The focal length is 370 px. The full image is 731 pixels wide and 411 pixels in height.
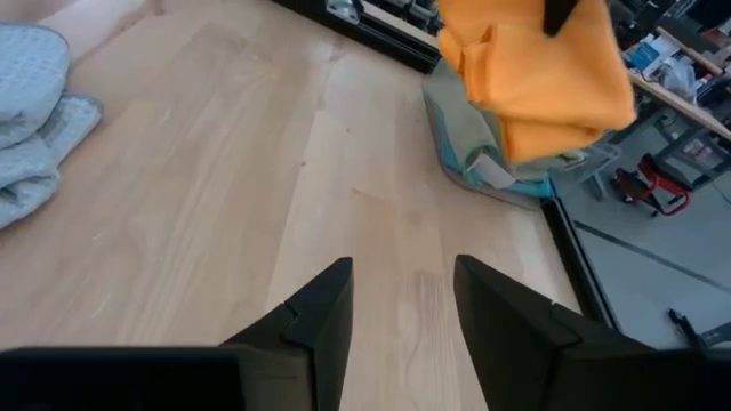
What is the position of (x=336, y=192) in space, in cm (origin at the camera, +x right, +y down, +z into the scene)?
(-2.7, -1.4, 31.9)

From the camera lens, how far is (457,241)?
348 millimetres

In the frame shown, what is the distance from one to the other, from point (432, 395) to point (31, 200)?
10.14 inches

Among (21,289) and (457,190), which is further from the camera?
(457,190)

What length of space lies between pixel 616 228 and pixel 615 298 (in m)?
0.72

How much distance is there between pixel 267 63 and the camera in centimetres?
40.0

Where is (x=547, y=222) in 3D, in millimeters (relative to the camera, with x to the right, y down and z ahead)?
(215, 16, 440)

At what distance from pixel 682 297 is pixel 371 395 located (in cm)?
286.5

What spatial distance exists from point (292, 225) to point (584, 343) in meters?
0.24

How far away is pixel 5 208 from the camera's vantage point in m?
0.19

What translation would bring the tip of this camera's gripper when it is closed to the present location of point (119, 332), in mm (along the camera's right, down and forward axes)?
(-136, 44, 76)

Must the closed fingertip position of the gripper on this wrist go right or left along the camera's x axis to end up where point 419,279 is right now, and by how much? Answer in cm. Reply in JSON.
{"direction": "right", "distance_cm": 3.1}

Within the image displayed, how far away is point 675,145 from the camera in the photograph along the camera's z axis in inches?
114.97

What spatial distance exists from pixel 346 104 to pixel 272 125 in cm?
11.0

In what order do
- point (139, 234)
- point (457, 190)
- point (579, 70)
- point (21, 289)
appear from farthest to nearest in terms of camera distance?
point (457, 190)
point (579, 70)
point (139, 234)
point (21, 289)

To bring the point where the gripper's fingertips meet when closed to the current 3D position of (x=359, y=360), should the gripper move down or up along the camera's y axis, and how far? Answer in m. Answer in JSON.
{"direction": "down", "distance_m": 0.076}

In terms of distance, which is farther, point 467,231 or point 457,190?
point 457,190

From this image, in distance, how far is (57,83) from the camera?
0.777 feet

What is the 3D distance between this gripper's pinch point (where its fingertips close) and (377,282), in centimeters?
17.1

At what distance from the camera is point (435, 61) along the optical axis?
567 mm

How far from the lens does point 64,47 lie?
0.27m

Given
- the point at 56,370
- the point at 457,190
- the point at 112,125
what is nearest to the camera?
the point at 56,370

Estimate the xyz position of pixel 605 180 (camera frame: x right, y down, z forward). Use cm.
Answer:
(188.9, -22.0, 290.7)

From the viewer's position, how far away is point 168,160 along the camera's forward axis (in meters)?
0.26

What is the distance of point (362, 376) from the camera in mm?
226

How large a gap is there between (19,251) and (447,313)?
10.50 inches

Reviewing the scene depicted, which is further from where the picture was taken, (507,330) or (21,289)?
(21,289)
